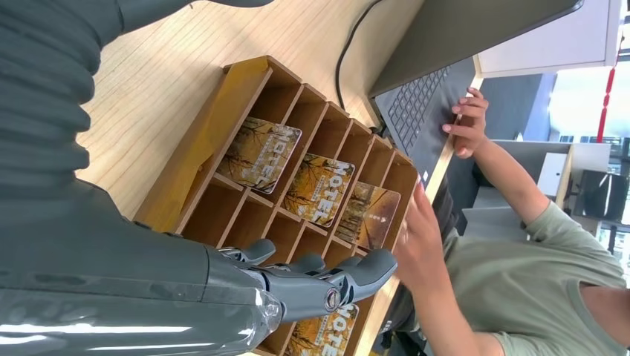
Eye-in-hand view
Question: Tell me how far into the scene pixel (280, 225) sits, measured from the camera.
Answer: Estimated at 0.261 m.

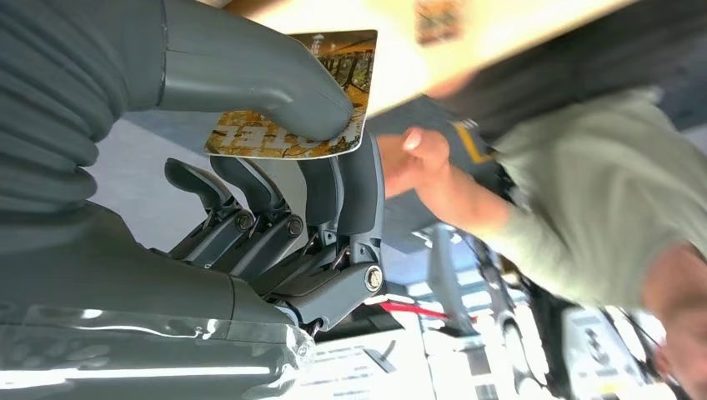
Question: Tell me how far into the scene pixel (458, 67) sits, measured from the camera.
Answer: Estimated at 0.530 m.

